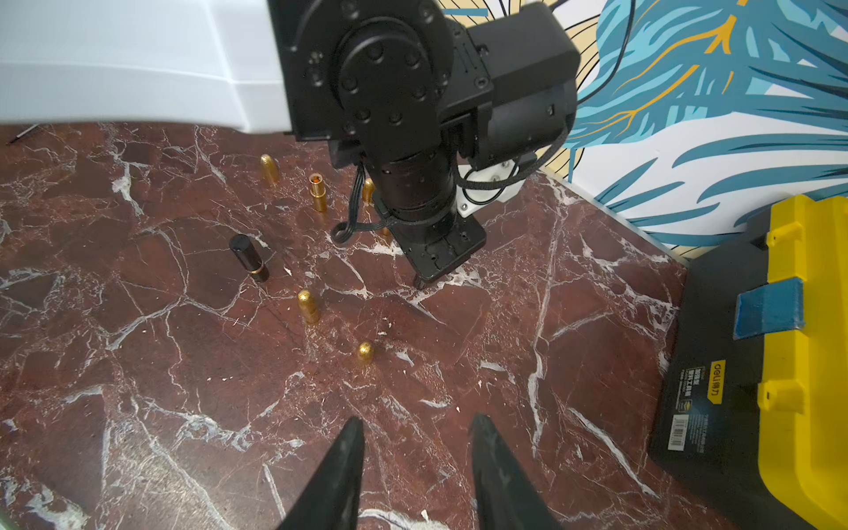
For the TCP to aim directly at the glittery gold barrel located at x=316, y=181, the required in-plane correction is 13 cm to the left and 0 cm up.
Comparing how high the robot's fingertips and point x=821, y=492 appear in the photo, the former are higher.
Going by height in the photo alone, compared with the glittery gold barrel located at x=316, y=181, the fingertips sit lower.
